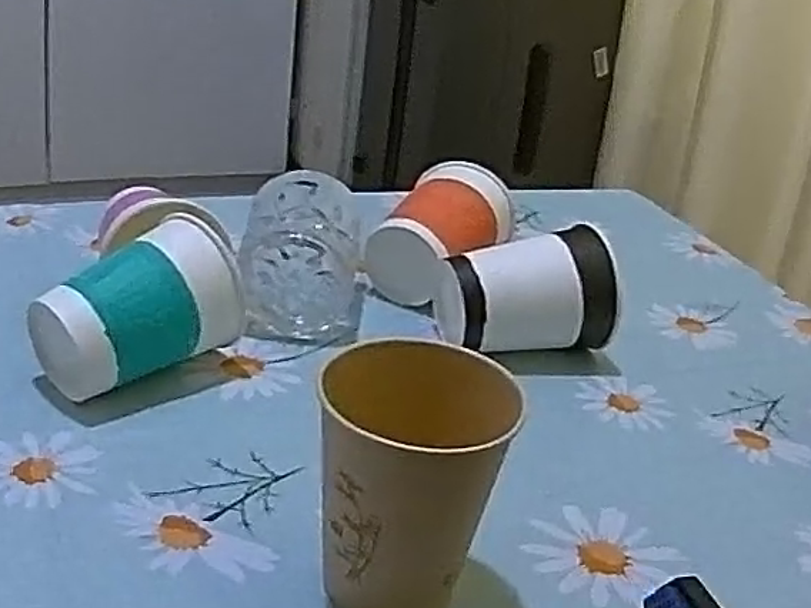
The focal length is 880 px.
Q: Jaw opening for the teal-banded cup at [157, 301] (centimeters)? Just the number.
A: 6.1
Q: checking depth order, the teal-banded cup at [157, 301] or the orange cup at [459, 206] nearer the camera?
A: teal-banded cup
Q: The paper cup at [419, 417] — depth (centimeters)? Just the number.
A: 32.1
Q: How far apart, point to point, are the orange cup at [459, 206] and the teal-banded cup at [157, 301] (centimeters)? Just the number.
A: 21.8
